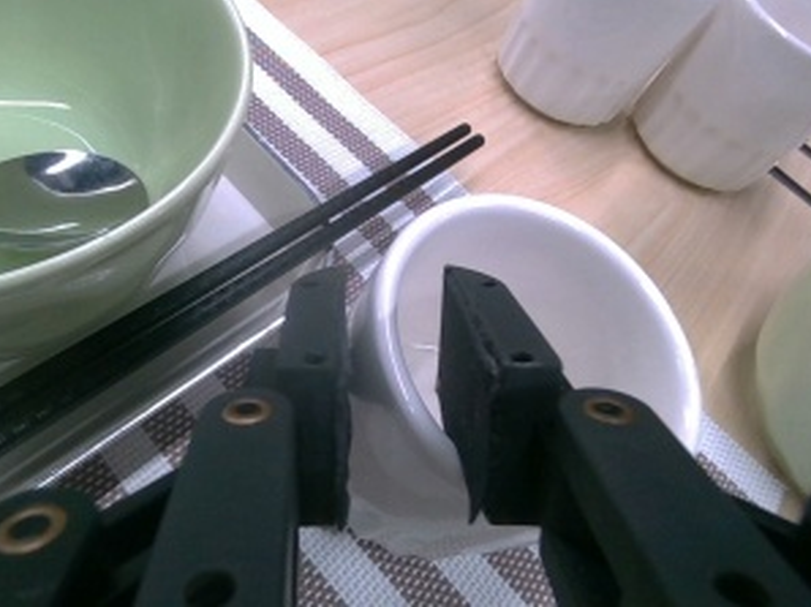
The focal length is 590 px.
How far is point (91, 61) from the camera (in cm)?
16.2
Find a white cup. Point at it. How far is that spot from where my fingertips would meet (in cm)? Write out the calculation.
Where the fingertips would meet: at (388, 319), depth ≈ 11.4 cm
White cup: at (787, 55), depth ≈ 20.3 cm
Forward = object depth - fingertip depth = 20.3 - 11.4 = 8.9 cm
Right of the fingertips ≈ 14.7 cm
Down from the fingertips ≈ -8.5 cm
Straight-line distance = √(forward² + right² + down²) = √(8.9² + 14.7² + (-8.5)²) = 19.2 cm
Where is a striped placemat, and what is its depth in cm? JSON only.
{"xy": [314, 123], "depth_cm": 21.8}
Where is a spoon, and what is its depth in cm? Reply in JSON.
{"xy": [39, 202], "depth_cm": 14.4}
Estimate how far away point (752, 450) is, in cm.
19.0
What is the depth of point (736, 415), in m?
0.197
